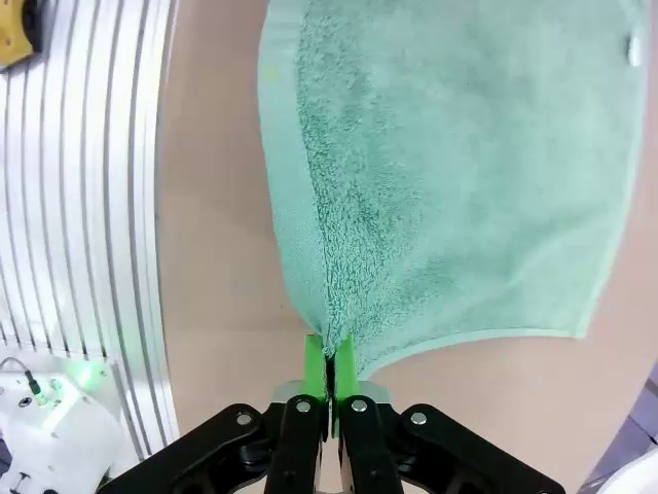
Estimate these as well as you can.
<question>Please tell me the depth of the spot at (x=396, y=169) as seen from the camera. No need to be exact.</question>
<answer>8 inches</answer>
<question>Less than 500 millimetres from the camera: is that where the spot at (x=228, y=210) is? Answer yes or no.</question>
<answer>yes</answer>
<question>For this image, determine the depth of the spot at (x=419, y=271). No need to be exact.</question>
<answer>9 inches</answer>
